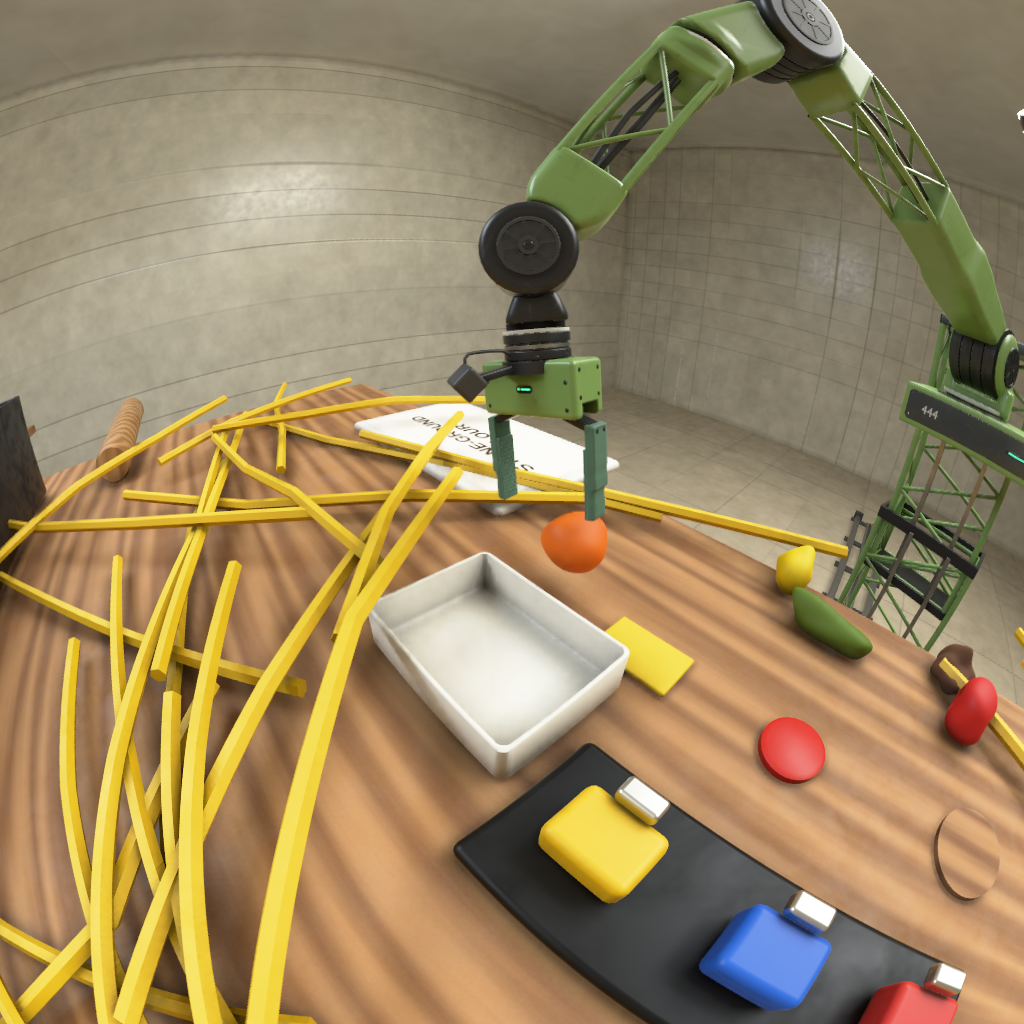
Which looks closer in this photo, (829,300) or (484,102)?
(484,102)

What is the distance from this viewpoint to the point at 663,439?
372.1 centimetres

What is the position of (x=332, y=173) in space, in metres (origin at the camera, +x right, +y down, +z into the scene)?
(-1.250, -2.357, 2.244)

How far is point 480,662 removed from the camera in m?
0.40

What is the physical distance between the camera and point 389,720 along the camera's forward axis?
0.34 meters

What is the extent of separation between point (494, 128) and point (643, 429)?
3.12 m

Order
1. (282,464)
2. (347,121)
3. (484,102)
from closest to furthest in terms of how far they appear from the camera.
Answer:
(282,464), (347,121), (484,102)

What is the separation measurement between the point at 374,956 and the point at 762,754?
0.34 meters

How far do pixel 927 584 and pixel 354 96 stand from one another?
4.04 m

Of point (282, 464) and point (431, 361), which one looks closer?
point (282, 464)

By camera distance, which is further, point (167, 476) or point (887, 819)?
point (167, 476)

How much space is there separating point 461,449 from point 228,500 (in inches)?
16.81

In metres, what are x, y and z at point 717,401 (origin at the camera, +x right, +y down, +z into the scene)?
(2.263, -1.217, 4.378)

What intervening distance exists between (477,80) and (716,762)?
13.919ft

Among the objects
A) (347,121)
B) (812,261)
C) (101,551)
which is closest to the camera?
(101,551)

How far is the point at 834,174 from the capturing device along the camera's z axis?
243.4 cm

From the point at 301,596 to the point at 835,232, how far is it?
4797 millimetres

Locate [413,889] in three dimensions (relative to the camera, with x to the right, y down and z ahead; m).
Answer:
(-0.065, 0.251, 0.211)

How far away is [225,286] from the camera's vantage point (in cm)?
216.1

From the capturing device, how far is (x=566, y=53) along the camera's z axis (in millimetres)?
1837

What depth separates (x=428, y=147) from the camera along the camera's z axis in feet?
8.42

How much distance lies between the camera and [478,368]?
152.74 inches

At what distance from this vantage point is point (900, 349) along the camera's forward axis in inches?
105.47
